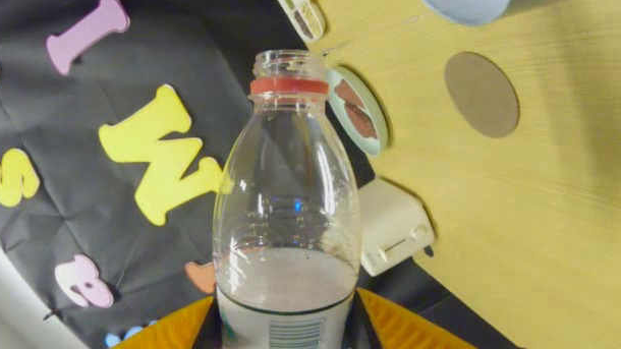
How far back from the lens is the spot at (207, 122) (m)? 0.826 m
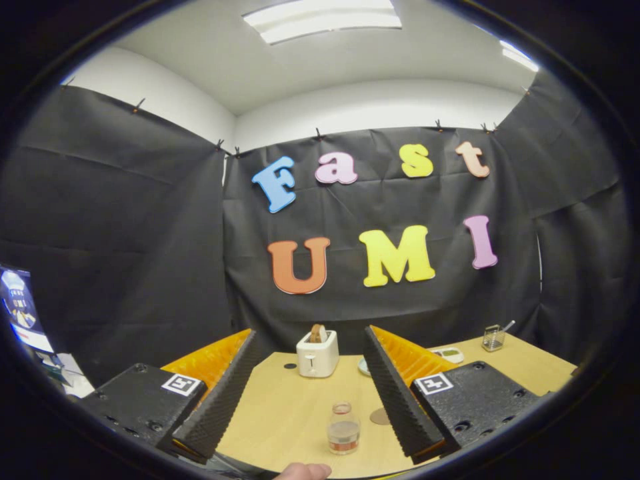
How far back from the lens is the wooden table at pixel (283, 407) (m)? 0.448 m
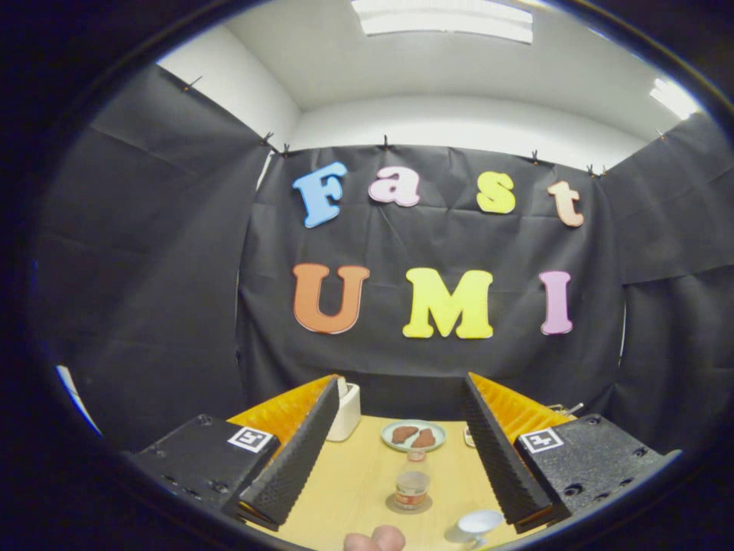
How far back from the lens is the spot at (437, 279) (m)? 0.932 m
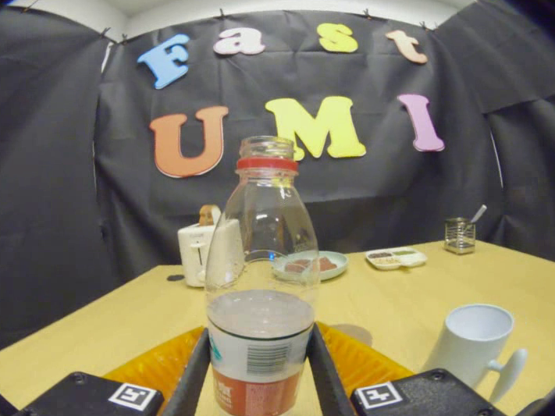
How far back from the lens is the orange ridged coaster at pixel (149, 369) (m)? 0.079 m
